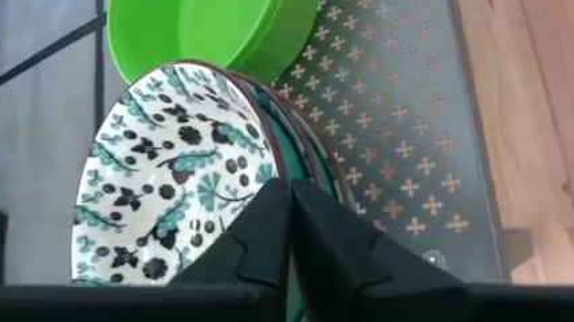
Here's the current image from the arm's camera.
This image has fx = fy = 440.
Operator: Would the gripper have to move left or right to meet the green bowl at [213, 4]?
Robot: left
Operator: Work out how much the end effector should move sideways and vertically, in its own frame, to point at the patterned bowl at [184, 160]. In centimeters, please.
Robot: left: 3.9; down: 2.4
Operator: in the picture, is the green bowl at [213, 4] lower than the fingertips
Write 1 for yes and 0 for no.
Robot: 0
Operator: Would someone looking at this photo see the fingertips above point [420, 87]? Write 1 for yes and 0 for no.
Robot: 0
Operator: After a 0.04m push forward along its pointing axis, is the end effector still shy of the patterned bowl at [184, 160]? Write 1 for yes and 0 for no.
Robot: 1
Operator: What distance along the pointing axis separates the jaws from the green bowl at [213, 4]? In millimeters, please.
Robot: 169
